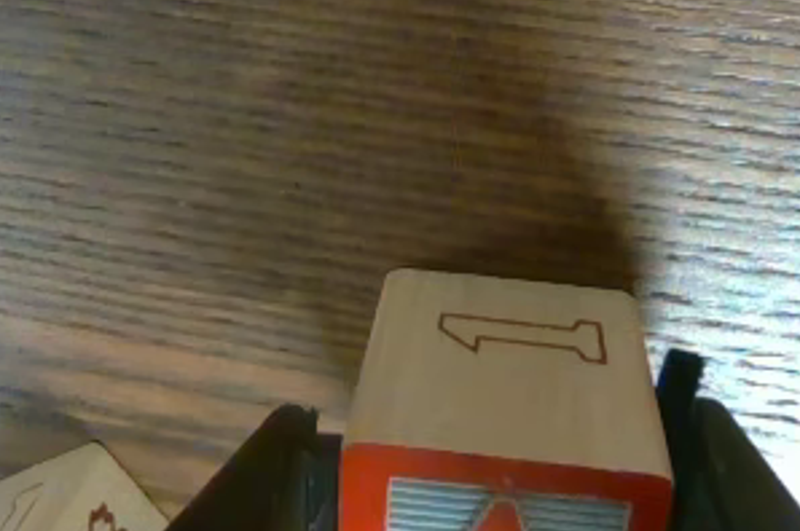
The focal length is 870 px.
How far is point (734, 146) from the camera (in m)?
0.096
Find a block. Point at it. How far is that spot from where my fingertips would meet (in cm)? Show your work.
Where the fingertips would meet: pixel (441, 457), depth ≈ 9.5 cm
Block: pixel (508, 465), depth ≈ 7.8 cm
Forward = object depth - fingertip depth = 7.8 - 9.5 = -1.7 cm
Right of the fingertips ≈ 0.6 cm
Down from the fingertips ≈ -0.5 cm
Straight-line distance = sqrt(forward^2 + right^2 + down^2) = sqrt((-1.7)^2 + 0.6^2 + (-0.5)^2) = 1.9 cm
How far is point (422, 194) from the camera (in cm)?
10.2
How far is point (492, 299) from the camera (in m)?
0.100
